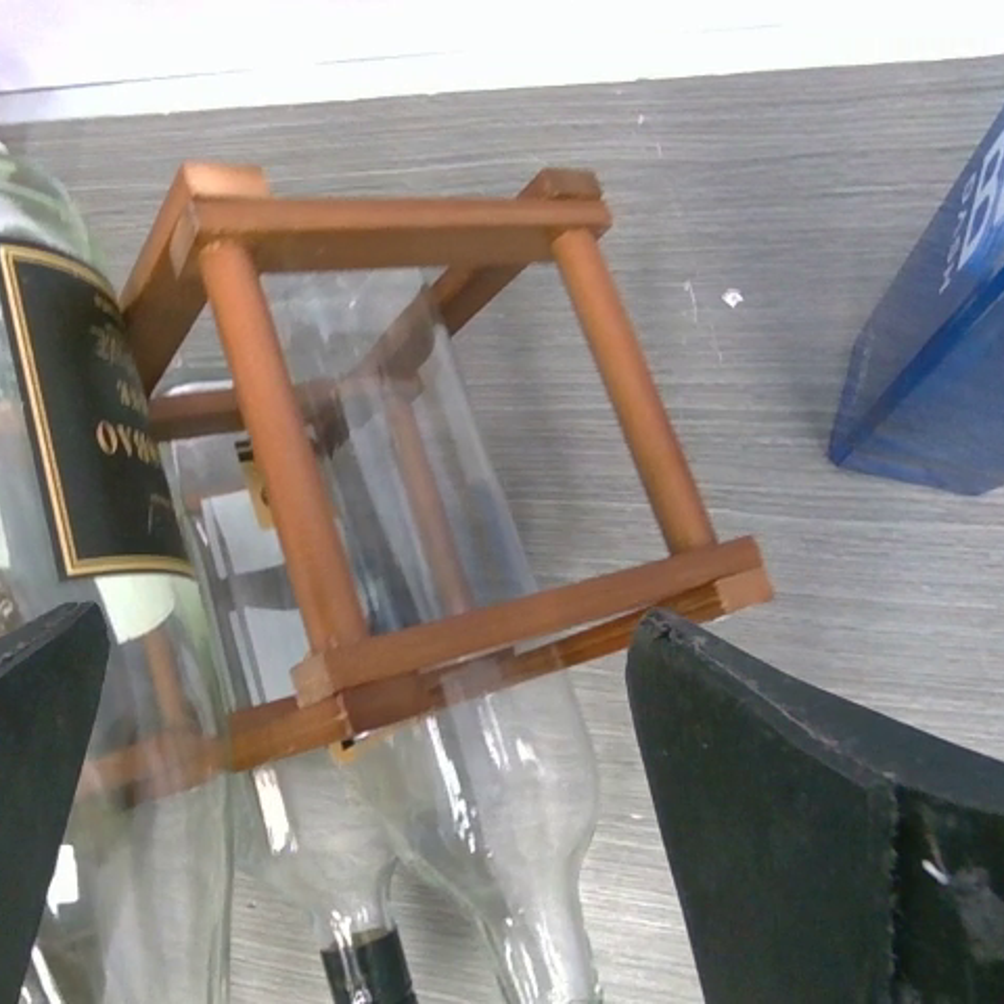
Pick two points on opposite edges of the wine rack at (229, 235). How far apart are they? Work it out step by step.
Real size: about 12.0 cm
Edge pixels: (308, 199), (471, 696)
Apparent size = sqrt((471 - 308)^2 + (696 - 199)^2) = 523 px
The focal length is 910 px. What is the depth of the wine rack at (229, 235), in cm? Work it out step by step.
Depth = focal length * real size / apparent size = 910 * 12.0 / 523 = 20.9 cm
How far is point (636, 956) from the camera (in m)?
0.37
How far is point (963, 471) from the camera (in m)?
0.32
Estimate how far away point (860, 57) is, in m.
0.39
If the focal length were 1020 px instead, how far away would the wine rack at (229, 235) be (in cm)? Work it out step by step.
Depth = focal length * real size / apparent size = 1020 * 12.0 / 523 = 23.4 cm
